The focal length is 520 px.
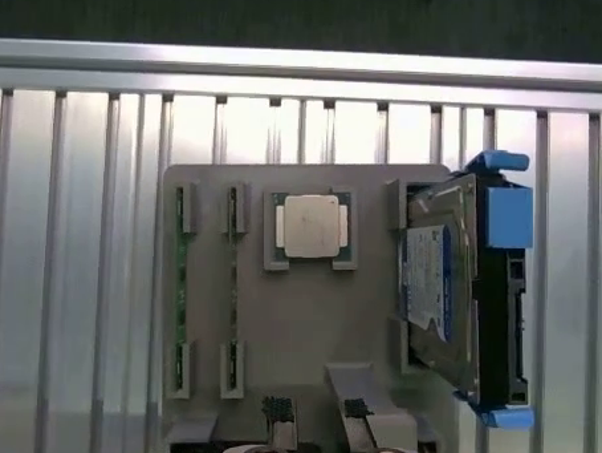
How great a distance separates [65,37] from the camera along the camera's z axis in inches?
47.29

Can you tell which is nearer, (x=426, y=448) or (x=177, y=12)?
(x=426, y=448)

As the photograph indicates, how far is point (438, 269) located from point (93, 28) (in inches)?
46.78

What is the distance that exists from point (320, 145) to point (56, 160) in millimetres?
197

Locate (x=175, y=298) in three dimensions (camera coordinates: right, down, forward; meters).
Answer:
(-0.088, 0.050, 0.364)

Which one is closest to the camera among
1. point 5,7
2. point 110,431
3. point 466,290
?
point 466,290

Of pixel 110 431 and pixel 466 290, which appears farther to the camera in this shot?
pixel 110 431

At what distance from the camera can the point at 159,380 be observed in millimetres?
377

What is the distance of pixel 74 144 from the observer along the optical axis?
0.380 metres

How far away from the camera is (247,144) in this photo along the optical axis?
38.4 centimetres

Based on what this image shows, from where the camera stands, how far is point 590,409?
0.386 m

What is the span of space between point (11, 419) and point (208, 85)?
28.1cm

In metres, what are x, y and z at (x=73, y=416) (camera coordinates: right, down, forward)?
(-0.164, 0.137, 0.372)

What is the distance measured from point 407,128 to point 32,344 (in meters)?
0.317

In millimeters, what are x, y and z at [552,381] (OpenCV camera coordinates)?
(184, 114, 385)

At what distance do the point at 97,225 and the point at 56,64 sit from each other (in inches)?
4.94

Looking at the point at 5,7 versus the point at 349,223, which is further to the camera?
the point at 5,7

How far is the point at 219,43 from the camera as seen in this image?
121.8 centimetres

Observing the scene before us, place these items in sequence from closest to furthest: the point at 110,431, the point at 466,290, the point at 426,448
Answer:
1. the point at 466,290
2. the point at 426,448
3. the point at 110,431

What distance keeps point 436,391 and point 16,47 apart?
1.305 feet

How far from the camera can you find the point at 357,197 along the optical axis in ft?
1.238

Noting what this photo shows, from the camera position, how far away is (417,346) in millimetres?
321

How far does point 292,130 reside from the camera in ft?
1.267
